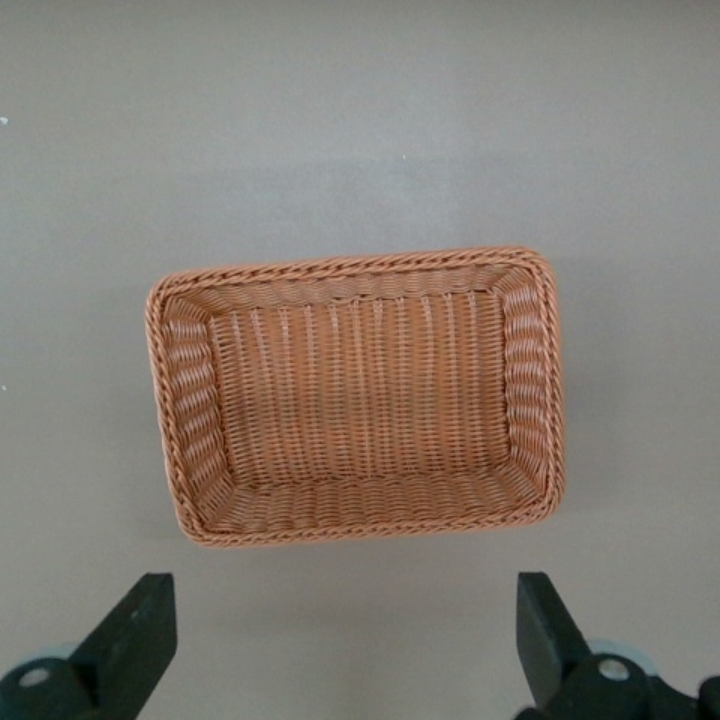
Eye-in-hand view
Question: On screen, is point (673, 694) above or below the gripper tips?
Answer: below

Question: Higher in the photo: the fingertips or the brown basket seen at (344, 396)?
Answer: the brown basket seen at (344, 396)

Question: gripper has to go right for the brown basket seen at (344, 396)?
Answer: no

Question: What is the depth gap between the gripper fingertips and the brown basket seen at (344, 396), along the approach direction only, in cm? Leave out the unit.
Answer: 38.7

